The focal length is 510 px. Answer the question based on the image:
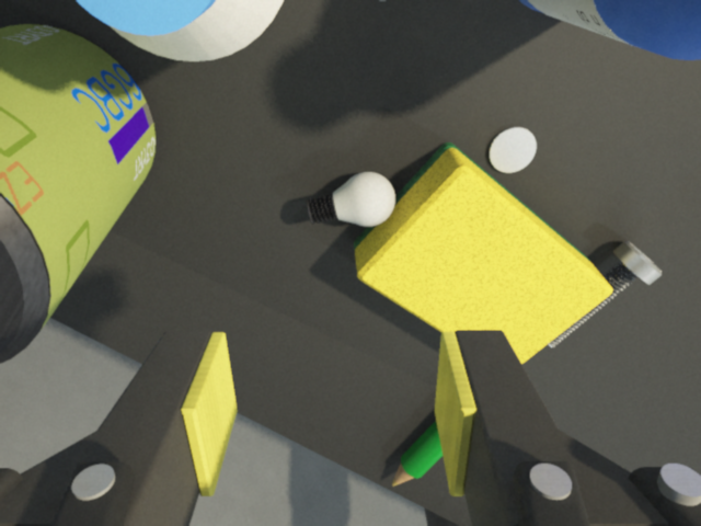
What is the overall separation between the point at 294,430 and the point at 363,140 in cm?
19.0

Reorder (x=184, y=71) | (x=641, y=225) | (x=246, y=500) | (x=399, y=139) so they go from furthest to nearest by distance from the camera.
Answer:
(x=246, y=500) → (x=641, y=225) → (x=399, y=139) → (x=184, y=71)

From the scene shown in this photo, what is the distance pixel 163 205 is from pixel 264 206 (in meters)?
0.045

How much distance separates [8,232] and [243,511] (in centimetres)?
62.3

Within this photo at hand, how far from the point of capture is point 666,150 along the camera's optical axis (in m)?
0.232

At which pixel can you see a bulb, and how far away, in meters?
[356, 202], 0.213 meters

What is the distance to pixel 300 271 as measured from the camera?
25.6 centimetres

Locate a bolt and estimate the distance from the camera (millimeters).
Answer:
[619, 279], 251 millimeters

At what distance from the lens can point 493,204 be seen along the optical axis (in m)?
0.207

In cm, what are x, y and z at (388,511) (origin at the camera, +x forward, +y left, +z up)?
(84.0, -6.2, -40.7)

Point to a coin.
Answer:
(512, 149)

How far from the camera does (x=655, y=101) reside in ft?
0.719

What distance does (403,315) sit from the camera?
27.5cm

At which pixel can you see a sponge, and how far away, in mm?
(477, 258), 221 mm

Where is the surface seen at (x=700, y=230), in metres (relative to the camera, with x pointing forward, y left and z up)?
(0.257, -0.175, 0.016)

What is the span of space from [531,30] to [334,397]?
21.7 cm

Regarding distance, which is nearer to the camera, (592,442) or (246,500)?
(592,442)

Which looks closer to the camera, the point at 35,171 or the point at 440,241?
the point at 35,171

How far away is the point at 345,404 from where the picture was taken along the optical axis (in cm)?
31.0

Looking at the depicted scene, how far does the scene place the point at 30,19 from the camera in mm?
188

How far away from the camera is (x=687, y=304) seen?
0.282 m
